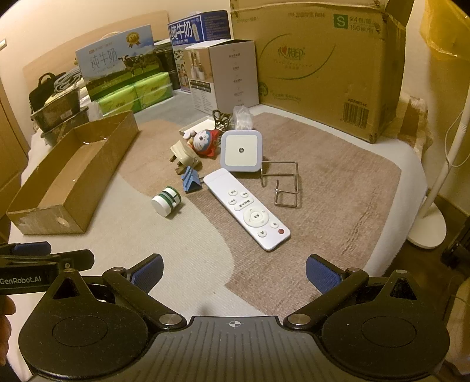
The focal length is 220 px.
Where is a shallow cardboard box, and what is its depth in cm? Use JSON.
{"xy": [59, 198], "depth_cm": 35.9}
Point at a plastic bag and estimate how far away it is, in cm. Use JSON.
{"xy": [242, 118], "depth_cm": 37.6}
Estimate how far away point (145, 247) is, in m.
0.26
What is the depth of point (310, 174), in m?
0.33
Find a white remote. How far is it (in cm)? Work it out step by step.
Location: (257, 219)
Endpoints: (235, 218), (256, 197)
Span in the image = √((256 - 235)² + (218 - 197)²) = 30 px
Real span ≈ 3.9 cm
Distance from the camera = focal length · real span / span in the image = 220 · 3.9 / 30 = 28.6 cm
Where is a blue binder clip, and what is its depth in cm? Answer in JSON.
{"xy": [191, 183], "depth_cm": 31.8}
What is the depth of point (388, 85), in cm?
30.2
